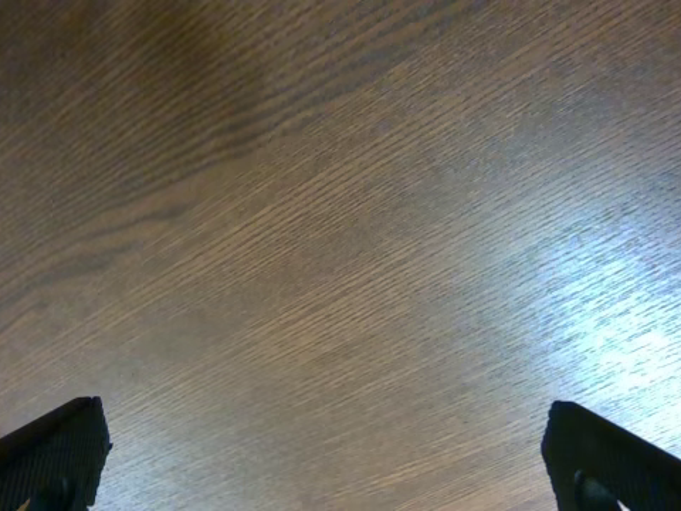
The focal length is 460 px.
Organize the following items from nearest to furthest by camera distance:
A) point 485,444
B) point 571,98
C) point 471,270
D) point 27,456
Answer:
point 27,456, point 571,98, point 471,270, point 485,444

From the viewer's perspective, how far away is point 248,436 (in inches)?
10.19

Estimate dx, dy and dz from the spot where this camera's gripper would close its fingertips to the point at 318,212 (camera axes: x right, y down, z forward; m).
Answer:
(-0.006, -0.055, 0.120)

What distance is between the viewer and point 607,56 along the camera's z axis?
7.42 inches

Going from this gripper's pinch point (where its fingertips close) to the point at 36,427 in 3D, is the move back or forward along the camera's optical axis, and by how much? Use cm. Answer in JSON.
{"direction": "back", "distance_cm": 2.0}

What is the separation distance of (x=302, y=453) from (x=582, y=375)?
0.154m

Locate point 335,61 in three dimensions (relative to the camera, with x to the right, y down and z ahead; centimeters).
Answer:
(-0.2, -8.2, 19.4)

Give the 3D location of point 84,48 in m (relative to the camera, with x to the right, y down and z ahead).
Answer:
(-0.113, -0.091, 0.197)

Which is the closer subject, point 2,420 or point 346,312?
point 346,312

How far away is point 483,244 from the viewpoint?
0.216 metres

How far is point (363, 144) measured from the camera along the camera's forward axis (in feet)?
0.670

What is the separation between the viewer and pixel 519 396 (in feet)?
0.788

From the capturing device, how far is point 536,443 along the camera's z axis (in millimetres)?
248

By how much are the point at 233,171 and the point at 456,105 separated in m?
0.103

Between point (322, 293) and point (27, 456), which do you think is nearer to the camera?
point (27, 456)

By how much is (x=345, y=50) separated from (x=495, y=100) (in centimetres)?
6.7

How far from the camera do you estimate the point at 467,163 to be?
205mm

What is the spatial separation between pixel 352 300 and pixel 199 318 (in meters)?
0.080

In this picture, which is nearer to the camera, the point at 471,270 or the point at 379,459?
the point at 471,270

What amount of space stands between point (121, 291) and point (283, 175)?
0.350 ft

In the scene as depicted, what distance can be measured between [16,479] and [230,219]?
16.0 centimetres

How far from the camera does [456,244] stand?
0.217 m

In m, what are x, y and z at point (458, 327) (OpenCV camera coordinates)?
(0.058, 0.035, 0.230)

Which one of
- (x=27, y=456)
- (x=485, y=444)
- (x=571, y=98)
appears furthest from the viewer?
(x=485, y=444)

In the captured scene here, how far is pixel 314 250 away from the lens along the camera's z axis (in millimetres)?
221

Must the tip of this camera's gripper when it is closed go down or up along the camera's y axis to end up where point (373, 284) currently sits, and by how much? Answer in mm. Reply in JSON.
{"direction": "up", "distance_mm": 20}

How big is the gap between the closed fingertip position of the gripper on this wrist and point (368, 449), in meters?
0.178
